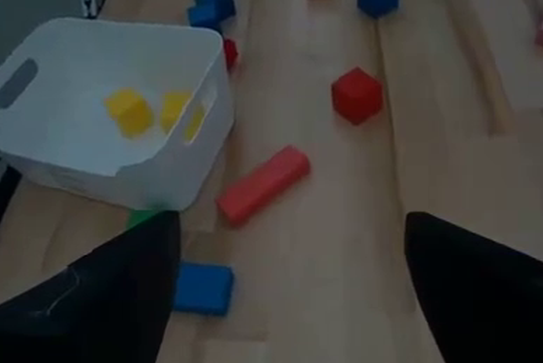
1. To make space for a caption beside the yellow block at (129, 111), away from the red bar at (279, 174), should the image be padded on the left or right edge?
Left
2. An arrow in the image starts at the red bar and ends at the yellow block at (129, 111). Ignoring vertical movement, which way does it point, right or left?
Left
